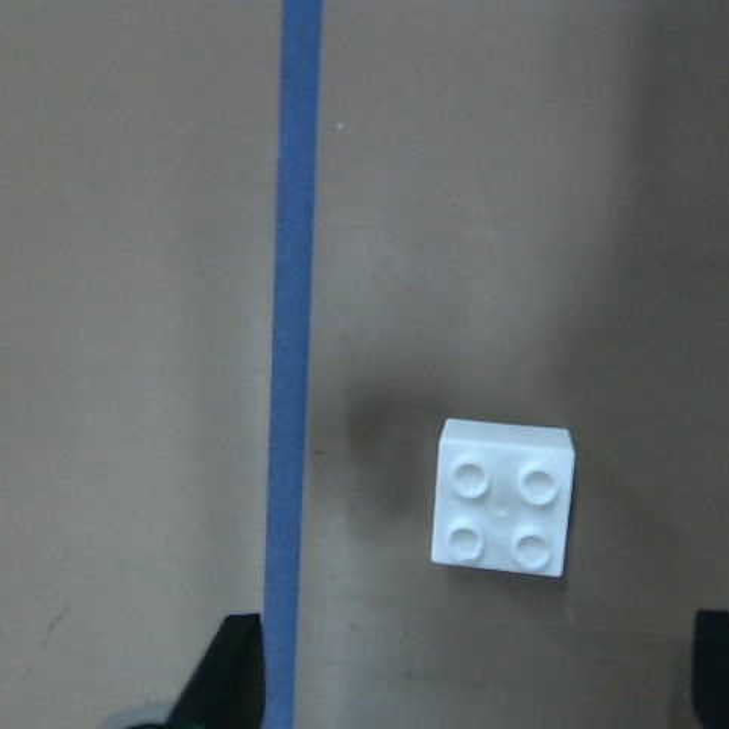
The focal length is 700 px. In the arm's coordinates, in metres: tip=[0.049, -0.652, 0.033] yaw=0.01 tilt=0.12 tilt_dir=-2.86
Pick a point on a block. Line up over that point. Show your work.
Block: at (503, 494)
Spot straight below the gripper: (487, 557)
Error right in the picture ≈ 0.005 m
Error up in the picture ≈ 0.025 m
Picture right, in the arm's axes = (cos(yaw), sin(yaw)) = (cos(0.01), sin(0.01)) = (1.000, 0.010)
Picture up, in the arm's axes = (-sin(yaw), cos(yaw)) = (-0.010, 1.000)
Move = error right × picture right + error up × picture up = 0.005 × (1.000, 0.010) + 0.025 × (-0.010, 1.000) = (0.005, 0.025) m
Target = tip + move = (0.049, -0.652) + (0.005, 0.025) = (0.054, -0.627) m
Length of the move = √(0.005² + 0.025²) = 0.025 m
Already lined up (within 0.02 m)? 0.025 ≥ 0.02, so no
